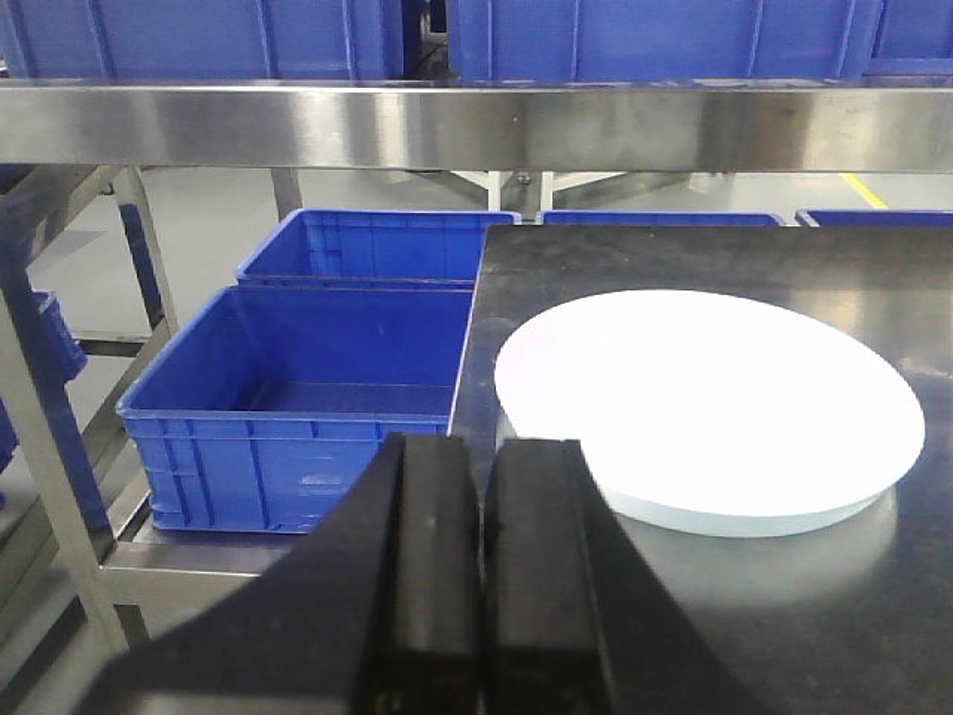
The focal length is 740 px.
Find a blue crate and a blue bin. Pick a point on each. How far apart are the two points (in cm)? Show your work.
Blue crate: pixel (216, 443), depth ≈ 80.6 cm
Blue bin: pixel (554, 40), depth ≈ 57.2 cm
Offset in the image plane ≈ 48.5 cm
Depth offset = 80.6 - 57.2 = 23.4 cm
Straight-line distance = √(offset in the image plane² + depth offset²) = √(48.5² + 23.4²) = 53.8 cm
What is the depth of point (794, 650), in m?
0.24
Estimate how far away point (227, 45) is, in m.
0.59
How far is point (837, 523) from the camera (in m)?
0.29
